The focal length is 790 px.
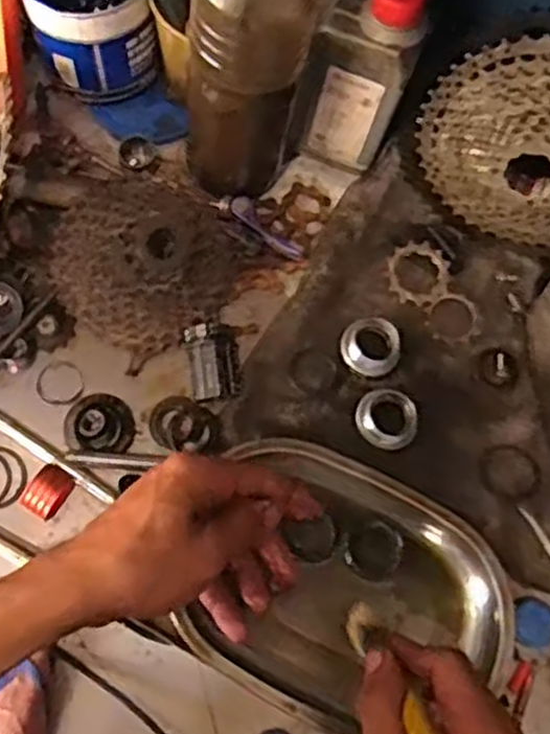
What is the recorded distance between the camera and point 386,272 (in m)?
0.617

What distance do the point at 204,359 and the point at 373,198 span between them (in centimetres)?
19.1

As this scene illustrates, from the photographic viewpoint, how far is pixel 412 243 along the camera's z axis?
24.35 inches

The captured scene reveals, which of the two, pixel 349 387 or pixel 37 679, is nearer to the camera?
pixel 349 387

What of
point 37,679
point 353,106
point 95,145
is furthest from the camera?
point 37,679

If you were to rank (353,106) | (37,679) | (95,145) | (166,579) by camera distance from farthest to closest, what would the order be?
1. (37,679)
2. (95,145)
3. (353,106)
4. (166,579)

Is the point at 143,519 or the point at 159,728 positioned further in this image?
the point at 159,728

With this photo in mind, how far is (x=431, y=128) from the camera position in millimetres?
565

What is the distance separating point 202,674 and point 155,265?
0.945m

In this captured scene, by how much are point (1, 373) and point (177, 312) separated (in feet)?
0.436

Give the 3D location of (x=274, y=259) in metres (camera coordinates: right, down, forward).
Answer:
(-0.001, -0.082, 0.600)

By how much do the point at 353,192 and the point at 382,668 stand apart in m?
0.349

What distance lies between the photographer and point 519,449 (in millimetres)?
585

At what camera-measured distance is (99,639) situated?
1310mm

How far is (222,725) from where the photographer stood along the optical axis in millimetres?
1276

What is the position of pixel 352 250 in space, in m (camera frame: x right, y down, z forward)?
(0.059, -0.090, 0.609)

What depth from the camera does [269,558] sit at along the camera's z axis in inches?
18.81

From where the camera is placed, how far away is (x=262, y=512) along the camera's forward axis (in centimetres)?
46.4

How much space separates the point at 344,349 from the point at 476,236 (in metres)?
0.146

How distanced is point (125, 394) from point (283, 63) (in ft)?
0.843

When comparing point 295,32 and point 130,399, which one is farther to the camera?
point 130,399

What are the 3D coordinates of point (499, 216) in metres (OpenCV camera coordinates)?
(0.165, -0.111, 0.590)

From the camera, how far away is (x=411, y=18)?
48.0cm
